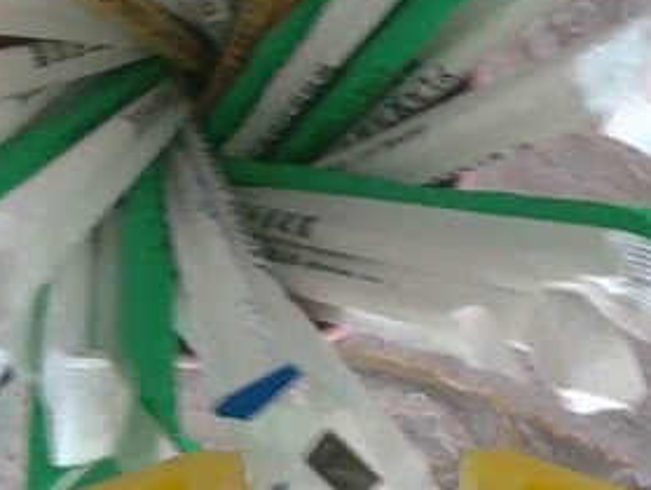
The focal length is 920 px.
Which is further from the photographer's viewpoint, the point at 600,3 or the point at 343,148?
the point at 600,3

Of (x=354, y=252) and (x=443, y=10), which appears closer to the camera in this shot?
(x=443, y=10)

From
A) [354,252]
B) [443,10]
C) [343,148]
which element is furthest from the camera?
[343,148]

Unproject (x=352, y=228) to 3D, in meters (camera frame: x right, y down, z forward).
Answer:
(0.005, -0.003, 0.182)

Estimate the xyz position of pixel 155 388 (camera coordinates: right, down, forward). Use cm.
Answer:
(-2.2, 1.8, 12.3)

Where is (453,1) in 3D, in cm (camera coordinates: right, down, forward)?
(2.2, -4.2, 15.6)

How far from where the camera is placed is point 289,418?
0.116 m

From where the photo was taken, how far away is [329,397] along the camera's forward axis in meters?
0.121

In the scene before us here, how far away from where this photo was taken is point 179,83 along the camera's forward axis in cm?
23.5

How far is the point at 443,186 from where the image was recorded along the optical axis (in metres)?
0.185

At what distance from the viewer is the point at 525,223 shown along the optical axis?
147mm

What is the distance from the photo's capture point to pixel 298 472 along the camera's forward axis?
11.4cm

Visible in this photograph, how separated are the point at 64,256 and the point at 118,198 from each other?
0.124ft

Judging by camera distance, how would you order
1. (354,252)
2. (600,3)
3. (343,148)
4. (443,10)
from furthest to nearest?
(600,3), (343,148), (354,252), (443,10)

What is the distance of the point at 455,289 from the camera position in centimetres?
15.3

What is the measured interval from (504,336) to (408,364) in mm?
207

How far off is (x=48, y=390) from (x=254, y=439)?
0.084 feet

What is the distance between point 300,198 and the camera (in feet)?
0.657

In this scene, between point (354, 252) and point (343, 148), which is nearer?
point (354, 252)

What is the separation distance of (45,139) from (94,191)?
0.029m

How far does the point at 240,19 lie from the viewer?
208 mm

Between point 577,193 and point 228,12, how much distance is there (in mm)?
191

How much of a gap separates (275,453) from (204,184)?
9.4 centimetres
